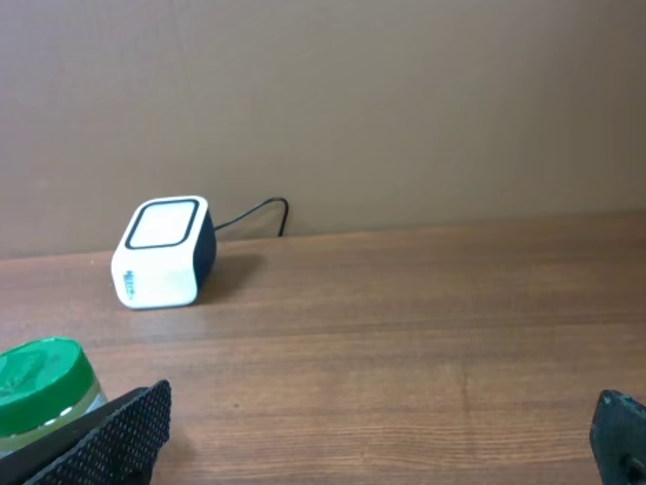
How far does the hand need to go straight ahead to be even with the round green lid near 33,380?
13.4 cm
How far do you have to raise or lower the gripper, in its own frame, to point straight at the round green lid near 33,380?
11.2 cm down
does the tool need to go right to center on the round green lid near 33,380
Nope
